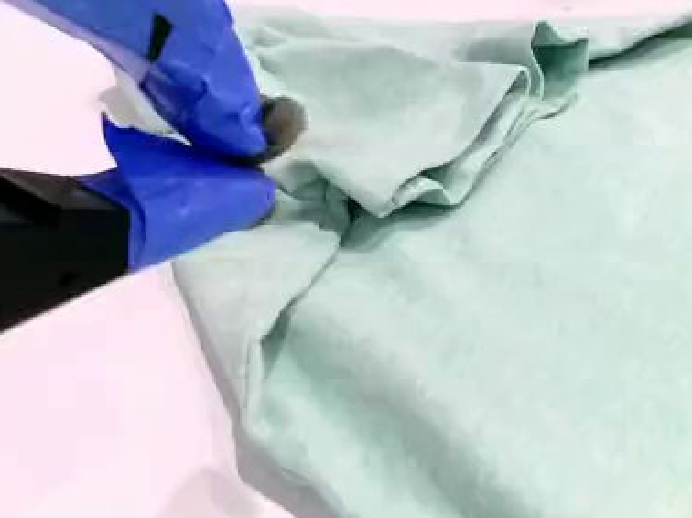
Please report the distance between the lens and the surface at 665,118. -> 198 mm
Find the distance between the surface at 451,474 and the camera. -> 116 mm
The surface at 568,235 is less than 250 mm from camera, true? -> yes
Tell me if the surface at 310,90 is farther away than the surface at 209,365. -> yes
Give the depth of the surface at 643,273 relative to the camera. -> 148 mm
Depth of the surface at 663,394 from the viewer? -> 124 mm
